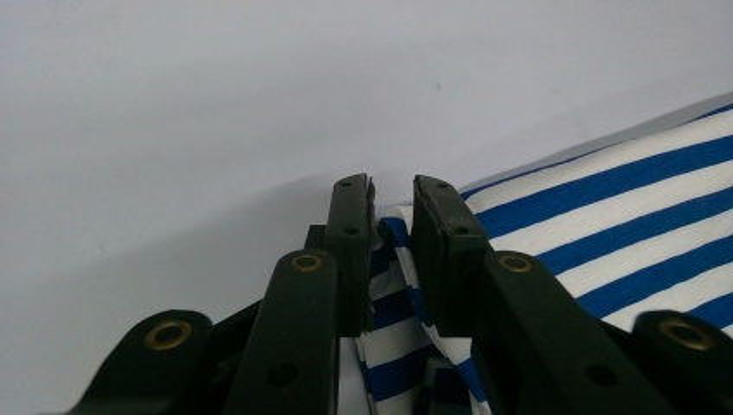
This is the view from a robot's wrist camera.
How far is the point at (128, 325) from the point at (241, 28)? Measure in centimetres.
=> Estimated: 10.1 centimetres.
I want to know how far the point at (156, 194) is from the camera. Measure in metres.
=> 0.108 metres.
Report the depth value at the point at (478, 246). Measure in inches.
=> 2.9 inches.
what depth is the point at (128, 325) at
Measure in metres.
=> The point at (128, 325) sits about 0.097 metres away.
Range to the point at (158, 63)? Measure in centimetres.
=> Approximately 12.0 centimetres.
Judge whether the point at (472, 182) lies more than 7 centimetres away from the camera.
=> Yes
